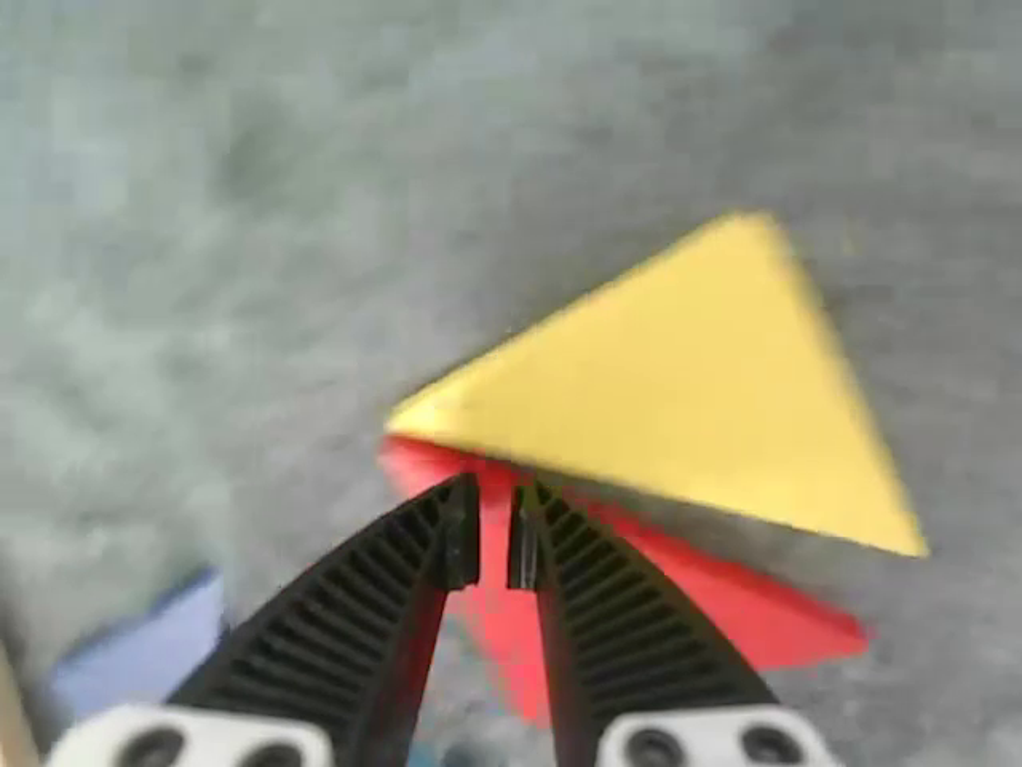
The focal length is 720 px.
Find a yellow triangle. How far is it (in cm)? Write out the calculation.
Pixel: (693, 382)
Opposite edges: (655, 493), (720, 219)
Size in pixels = √((720 − 655)² + (493 − 219)²) = 282 px
True size ≈ 5.0 cm
Distance = focal length × true size / size in pixels = 720 × 5.0 / 282 = 12.8 cm
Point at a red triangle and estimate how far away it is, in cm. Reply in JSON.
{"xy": [778, 627], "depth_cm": 13.8}
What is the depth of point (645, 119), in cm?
11.3
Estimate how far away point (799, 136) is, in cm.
11.3
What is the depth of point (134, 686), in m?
0.156
